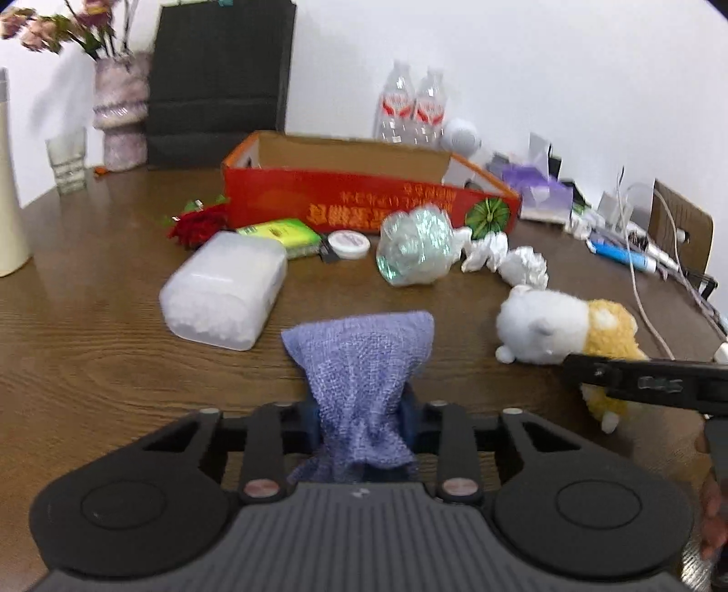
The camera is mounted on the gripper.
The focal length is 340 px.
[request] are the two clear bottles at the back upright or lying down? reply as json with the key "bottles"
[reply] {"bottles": "upright"}
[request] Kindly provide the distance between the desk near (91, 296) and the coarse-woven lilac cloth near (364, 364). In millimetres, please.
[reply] About 242 millimeters apart.
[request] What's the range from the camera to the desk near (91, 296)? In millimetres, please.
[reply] It's 216 millimeters away.
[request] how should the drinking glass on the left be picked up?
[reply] grip it gently around the sides and keep it upright so it doesn't crack or tip.
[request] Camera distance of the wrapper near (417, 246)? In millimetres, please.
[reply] About 262 millimeters from the camera.
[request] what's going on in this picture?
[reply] a black gripper is holding a lilac cloth over a brown wooden table scattered with things like a plush toy, a whitish plastic case, crumpled plastic and a big red box.
